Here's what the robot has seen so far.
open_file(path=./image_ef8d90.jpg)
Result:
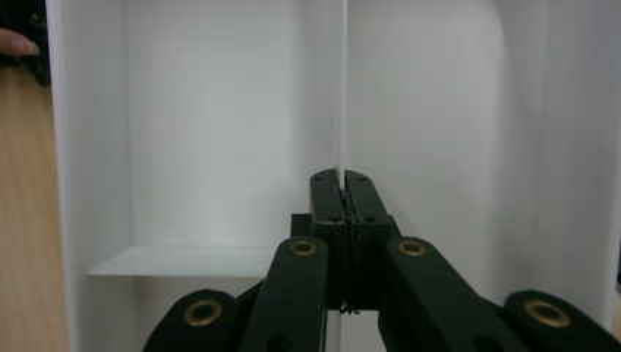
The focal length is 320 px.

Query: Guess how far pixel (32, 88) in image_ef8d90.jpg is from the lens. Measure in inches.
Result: 15.0 in
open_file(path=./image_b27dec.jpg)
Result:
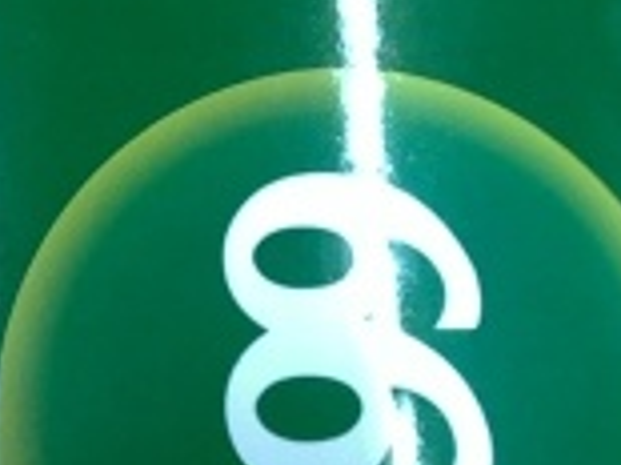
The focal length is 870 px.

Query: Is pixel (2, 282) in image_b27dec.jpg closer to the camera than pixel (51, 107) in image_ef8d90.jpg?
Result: Yes
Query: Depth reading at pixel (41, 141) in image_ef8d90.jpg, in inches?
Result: 13.9 in
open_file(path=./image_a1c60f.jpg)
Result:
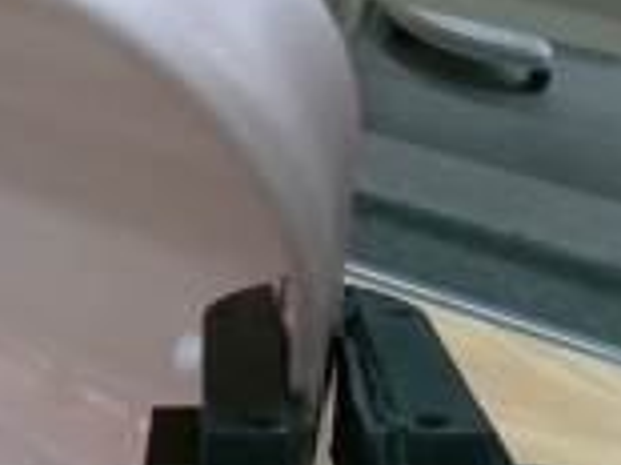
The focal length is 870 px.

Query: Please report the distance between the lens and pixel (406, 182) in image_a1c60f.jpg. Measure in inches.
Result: 64.4 in
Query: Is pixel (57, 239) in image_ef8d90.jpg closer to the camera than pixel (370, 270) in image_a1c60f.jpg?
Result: Yes
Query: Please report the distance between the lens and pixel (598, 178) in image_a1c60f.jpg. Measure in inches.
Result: 67.5 in
